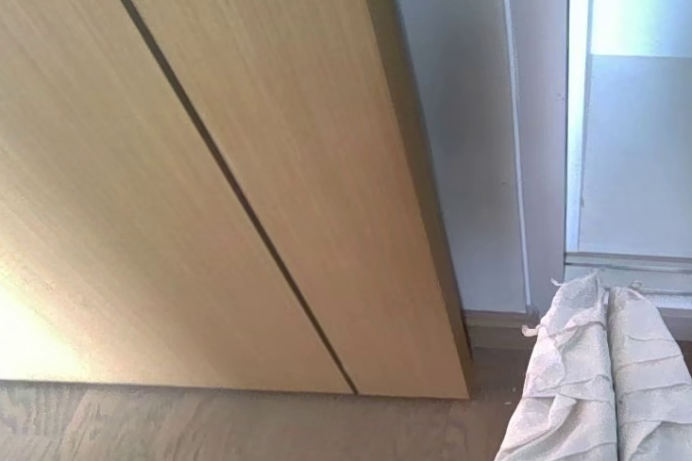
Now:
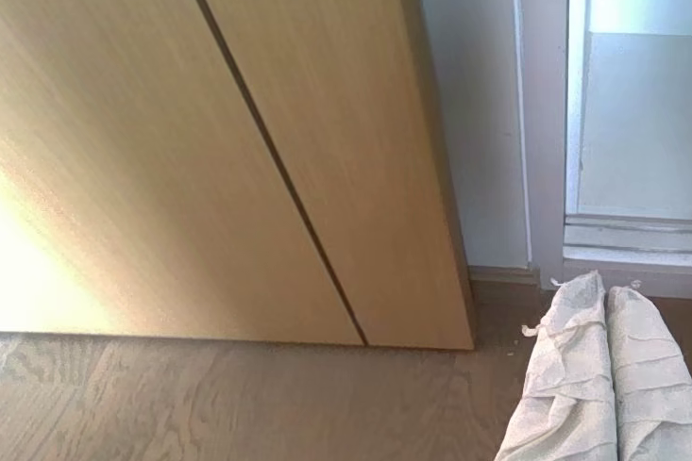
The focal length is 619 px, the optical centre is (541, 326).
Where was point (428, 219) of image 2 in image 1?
[417, 276]
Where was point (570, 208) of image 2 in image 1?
[571, 246]
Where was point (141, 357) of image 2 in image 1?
[120, 406]
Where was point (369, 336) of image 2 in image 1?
[358, 385]
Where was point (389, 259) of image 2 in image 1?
[377, 314]
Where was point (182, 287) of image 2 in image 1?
[160, 339]
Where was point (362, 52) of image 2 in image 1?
[342, 112]
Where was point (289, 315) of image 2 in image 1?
[274, 365]
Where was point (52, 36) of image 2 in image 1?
[2, 96]
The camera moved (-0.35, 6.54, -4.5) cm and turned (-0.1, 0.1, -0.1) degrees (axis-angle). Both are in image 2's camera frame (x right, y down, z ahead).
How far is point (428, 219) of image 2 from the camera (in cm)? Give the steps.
Same point in image 1: (417, 276)
Lens distortion: small
Corrected for the turn = (417, 276) rotated by (0.1, -0.1, 0.1) degrees = (416, 275)
Shift in y = 275 − 219 = 56 px
Pixels from centre = 275 − 326 = -51 px
Depth = (focal length × move down − pixels from centre × move ahead) ÷ shift = (619 × 6.54 − (-51) × (-4.5)) ÷ 56 = (4048.26 − 229.5) ÷ 56 = 3818.76 ÷ 56 = 68.2 cm
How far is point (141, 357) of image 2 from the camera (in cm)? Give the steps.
Same point in image 1: (120, 406)
Lens distortion: small
Corrected for the turn = (120, 406) rotated by (0.1, -0.1, 0.1) degrees = (118, 404)
Shift in y = 404 − 357 = 47 px
Pixels from centre = 404 − 326 = 78 px
Depth = (focal length × move down − pixels from centre × move ahead) ÷ shift = (619 × 6.54 − 78 × (-4.5)) ÷ 47 = (4048.26 − (-351)) ÷ 47 = 4399.26 ÷ 47 = 93.6 cm
